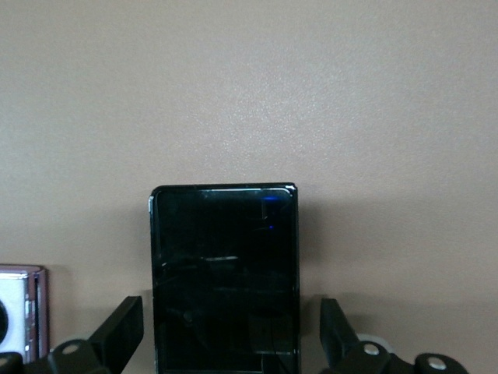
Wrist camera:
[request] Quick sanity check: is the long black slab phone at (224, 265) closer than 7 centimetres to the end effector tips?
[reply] Yep.
